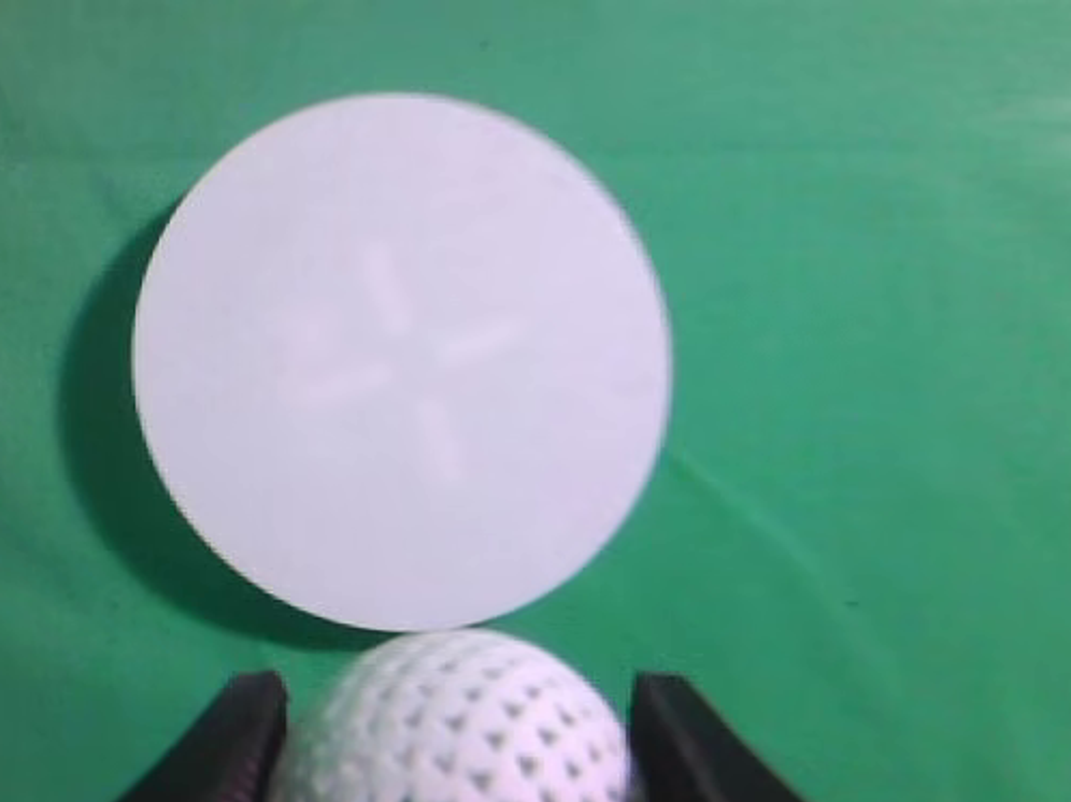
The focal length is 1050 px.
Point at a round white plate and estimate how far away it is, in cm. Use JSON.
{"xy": [405, 364], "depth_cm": 23.6}
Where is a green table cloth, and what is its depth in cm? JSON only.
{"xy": [878, 194], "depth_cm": 24.4}
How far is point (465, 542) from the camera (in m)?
0.24
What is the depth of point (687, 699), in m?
0.11
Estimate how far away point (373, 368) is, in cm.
23.5
